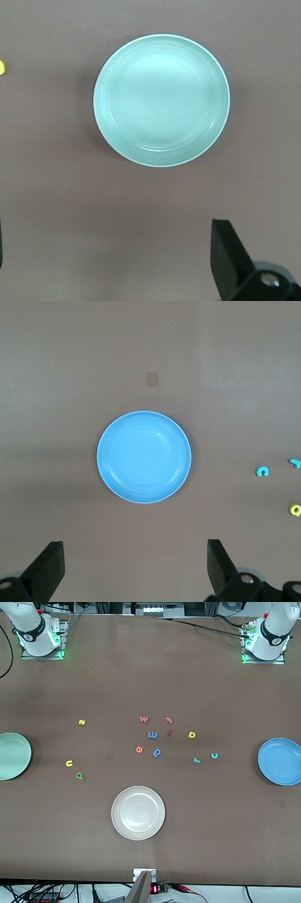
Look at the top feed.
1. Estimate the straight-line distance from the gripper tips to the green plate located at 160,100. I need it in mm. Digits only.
382
